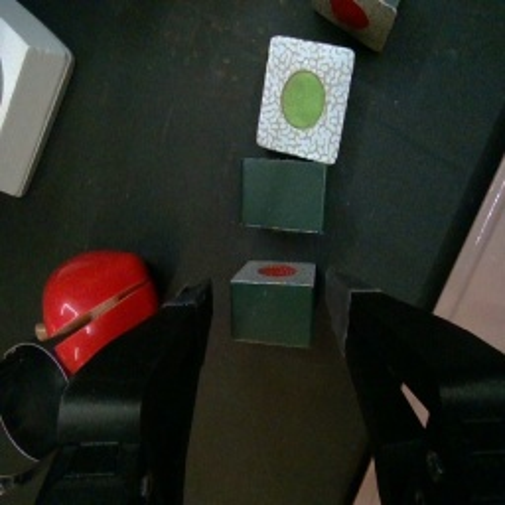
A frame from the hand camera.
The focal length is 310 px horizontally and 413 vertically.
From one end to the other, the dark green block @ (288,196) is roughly 35 millimeters.
